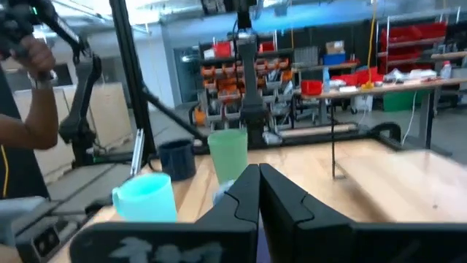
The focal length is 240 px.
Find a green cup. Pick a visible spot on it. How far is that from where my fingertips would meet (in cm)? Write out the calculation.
Where the fingertips would meet: pixel (257, 172), depth ≈ 10.9 cm
Green cup: pixel (236, 148), depth ≈ 47.2 cm
Forward = object depth − fingertip depth = 47.2 − 10.9 = 36.3 cm
Right of the fingertips ≈ -0.7 cm
Down from the fingertips ≈ 1.4 cm
Distance = √(forward² + right² + down²) = √(36.3² + (-0.7)² + 1.4²) = 36.3 cm
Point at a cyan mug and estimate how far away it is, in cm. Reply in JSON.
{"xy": [143, 200], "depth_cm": 35.7}
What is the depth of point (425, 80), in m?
2.306
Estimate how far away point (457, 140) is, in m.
2.577
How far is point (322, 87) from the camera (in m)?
2.365
